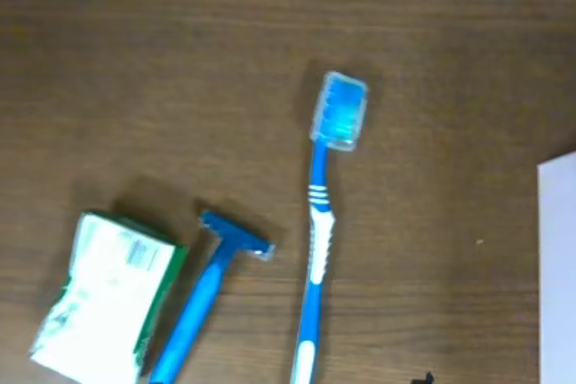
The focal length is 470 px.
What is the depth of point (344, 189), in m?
0.252
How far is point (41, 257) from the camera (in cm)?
27.5
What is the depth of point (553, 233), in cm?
22.4
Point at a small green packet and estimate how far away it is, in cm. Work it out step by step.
Location: (127, 260)
Opposite edges: (65, 286), (154, 321)
Apparent size = sqrt((154 - 65)^2 + (321 - 286)^2) = 96 px
True size ≈ 4.9 cm
Distance = focal length * true size / apparent size = 470 * 4.9 / 96 = 24.0 cm
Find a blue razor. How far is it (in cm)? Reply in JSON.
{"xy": [237, 240], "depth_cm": 24.7}
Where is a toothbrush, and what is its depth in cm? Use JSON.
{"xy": [342, 97], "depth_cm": 23.9}
